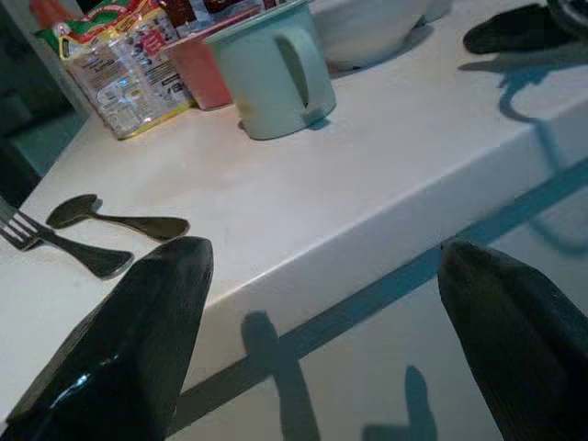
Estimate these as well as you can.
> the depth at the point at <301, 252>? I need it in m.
approx. 0.157 metres
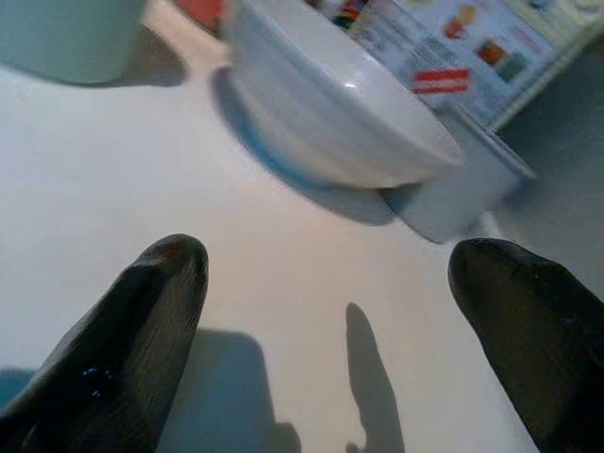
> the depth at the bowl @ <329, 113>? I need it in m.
approx. 0.166 metres
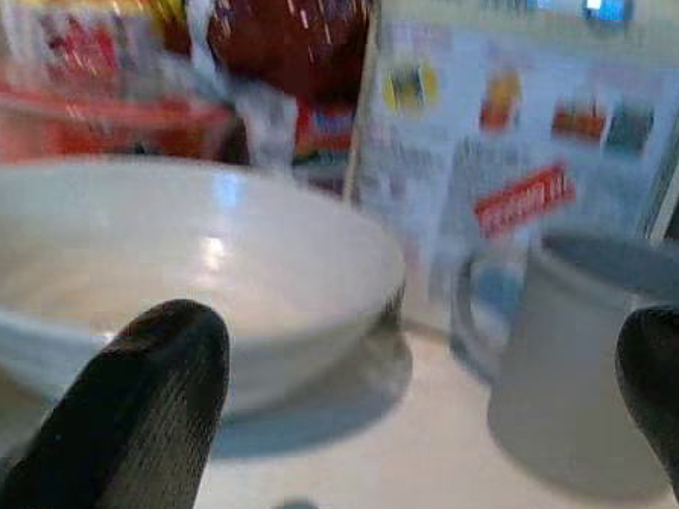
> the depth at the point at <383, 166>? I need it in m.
approx. 0.283 metres
